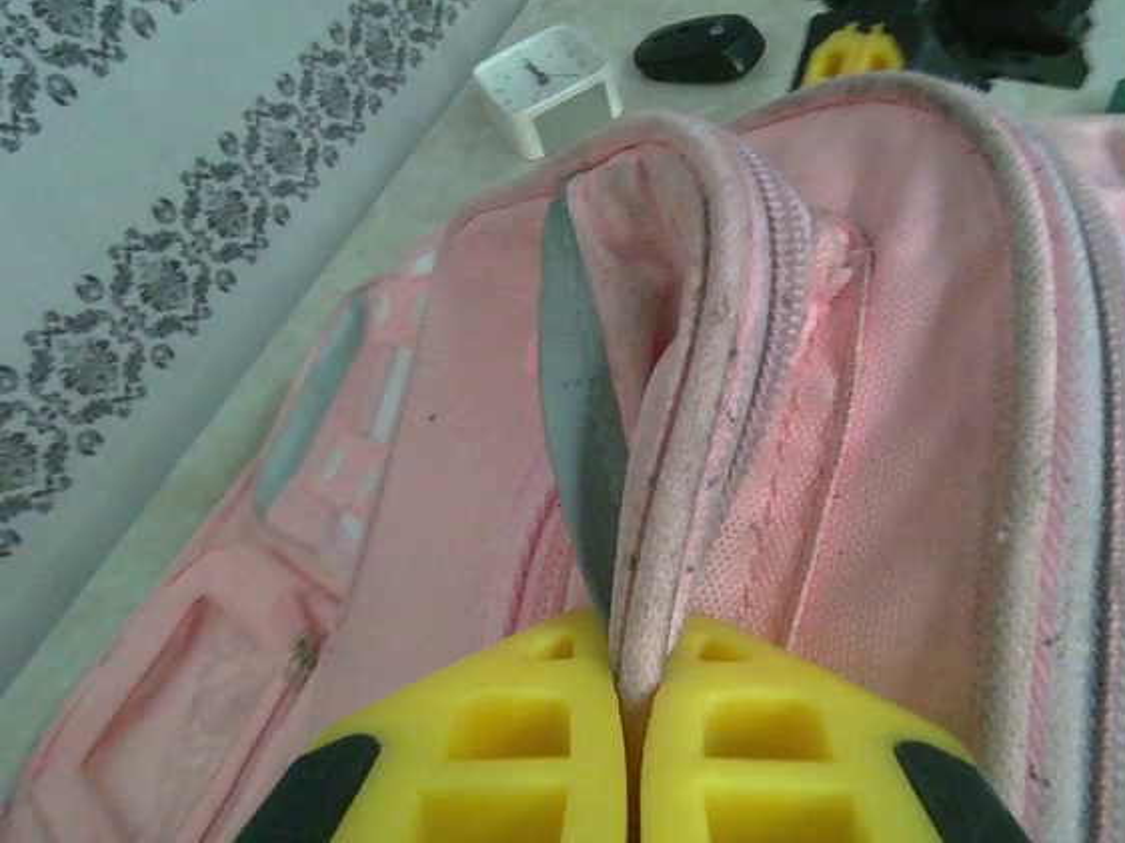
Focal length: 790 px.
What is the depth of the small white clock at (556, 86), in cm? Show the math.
Physical size: about 9.0 cm
Opposite edges: (492, 119), (607, 61)
Size in the image = sqrt((607 - 492)^2 + (119 - 61)^2) = 129 px
Depth = focal length * physical size / size in the image = 790 * 9.0 / 129 = 55.1 cm
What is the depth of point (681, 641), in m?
0.083
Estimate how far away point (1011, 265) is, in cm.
9.6
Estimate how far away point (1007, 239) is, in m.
0.098
